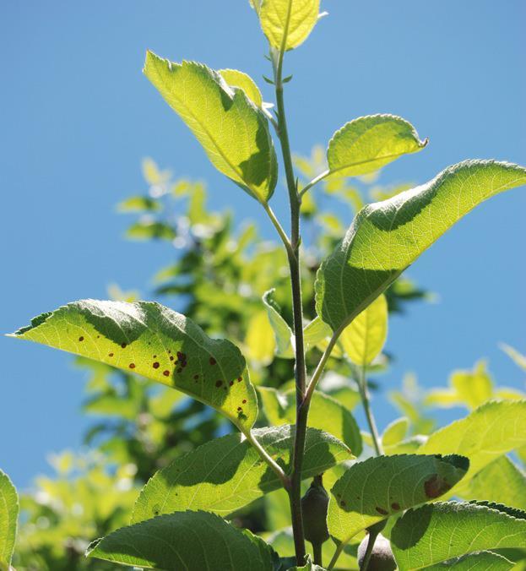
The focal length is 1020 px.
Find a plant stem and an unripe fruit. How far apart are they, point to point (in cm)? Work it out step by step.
Plant stem: at (296, 315), depth ≈ 34.0 cm
Unripe fruit: at (315, 513), depth ≈ 35.0 cm
Offset in the image plane ≈ 6.9 cm
Depth offset = 35.0 − 34.0 = 1.0 cm
Distance = √(offset in the image plane² + depth offset²) = √(6.9² + 1.0²) = 7.0 cm
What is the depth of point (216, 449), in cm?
34.9
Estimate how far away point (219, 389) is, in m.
0.348
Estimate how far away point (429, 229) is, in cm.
33.9
